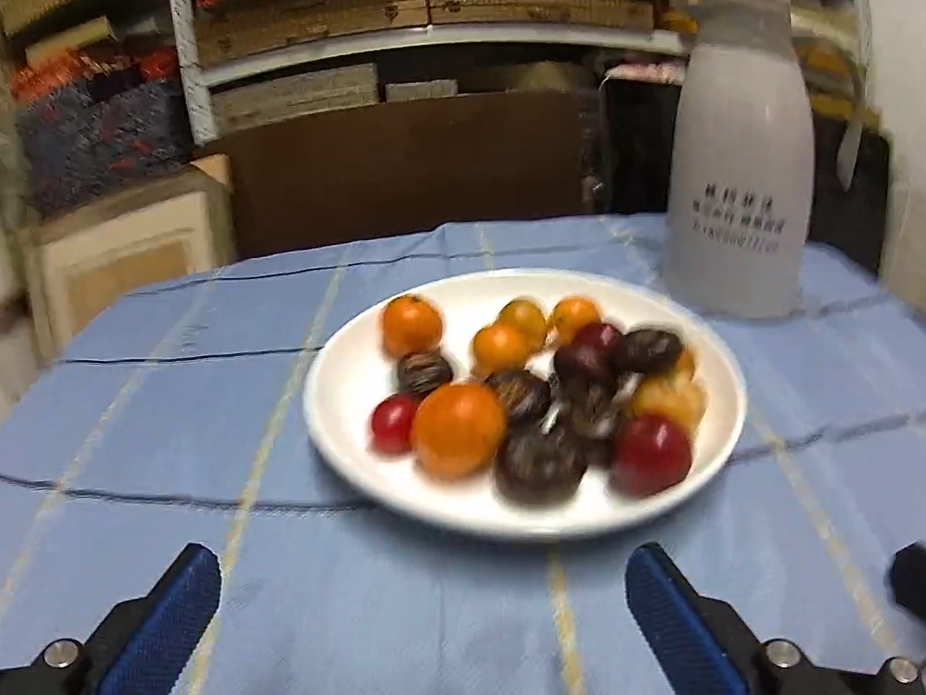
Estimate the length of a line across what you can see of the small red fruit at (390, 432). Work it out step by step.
True size ≈ 3.4 cm
Edge pixels: (386, 456), (397, 394)
Size in pixels = √((397 - 386)² + (456 - 394)²) = 63 px
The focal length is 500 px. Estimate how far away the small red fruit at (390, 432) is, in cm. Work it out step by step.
Distance from the camera = focal length × true size / size in pixels = 500 × 3.4 / 63 = 27.0 cm
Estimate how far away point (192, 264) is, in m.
1.052
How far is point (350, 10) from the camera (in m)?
0.820
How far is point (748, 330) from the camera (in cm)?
35.5
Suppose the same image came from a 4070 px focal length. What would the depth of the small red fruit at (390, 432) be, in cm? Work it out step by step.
Distance from the camera = focal length × true size / size in pixels = 4070 × 3.4 / 63 = 219.7 cm
